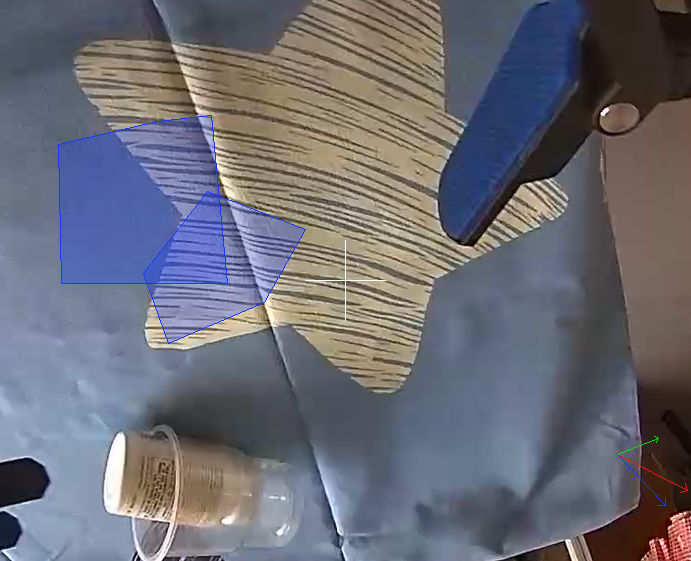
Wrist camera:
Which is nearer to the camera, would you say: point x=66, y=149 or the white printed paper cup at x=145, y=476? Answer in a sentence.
Depth-wise, of point x=66, y=149 and the white printed paper cup at x=145, y=476, the nearer is point x=66, y=149.
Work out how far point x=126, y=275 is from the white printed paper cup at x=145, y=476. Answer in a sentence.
The Euclidean distance from point x=126, y=275 to the white printed paper cup at x=145, y=476 measures 10.3 cm.
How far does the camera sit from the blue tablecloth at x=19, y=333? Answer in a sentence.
The picture puts the blue tablecloth at x=19, y=333 at a depth of 25.5 cm.
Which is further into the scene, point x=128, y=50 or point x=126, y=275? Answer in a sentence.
Ranking point x=128, y=50 and point x=126, y=275 by depth, the farther comes out as point x=126, y=275.
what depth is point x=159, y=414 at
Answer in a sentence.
Point x=159, y=414 has a depth from the camera of 30.2 cm.
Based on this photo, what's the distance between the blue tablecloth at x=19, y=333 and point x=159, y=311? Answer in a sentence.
A straight line from the blue tablecloth at x=19, y=333 to point x=159, y=311 would be 7.4 cm long.
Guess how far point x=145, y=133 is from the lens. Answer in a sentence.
Along the camera's viewing axis, point x=145, y=133 is 21.7 cm out.
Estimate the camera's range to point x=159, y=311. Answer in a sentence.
The distance from the camera to point x=159, y=311 is 26.5 cm.
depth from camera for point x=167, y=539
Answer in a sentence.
Measured from the camera, point x=167, y=539 is 26.8 cm away.
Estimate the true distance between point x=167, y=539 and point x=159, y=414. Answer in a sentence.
Going straight from point x=167, y=539 to point x=159, y=414 covers 7.0 cm.
